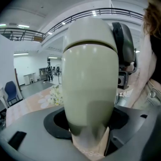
So how far is pixel <108, 99> from pixel <49, 102>? Give it in centimetres. A rough figure will do. Format: JSON
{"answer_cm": 38}
So how far is pixel <54, 97> from pixel <107, 96>? Give it in centimetres. A rough figure will do. Format: JSON
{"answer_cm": 31}
So how far is pixel <45, 101> from pixel <73, 72>? Give it in centimetres. A rough figure will do. Format: JSON
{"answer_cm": 39}
Tell me the distance from the viewpoint to pixel <73, 72>. Give it in centimetres. A rough figure will do. Format: JSON
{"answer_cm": 11}
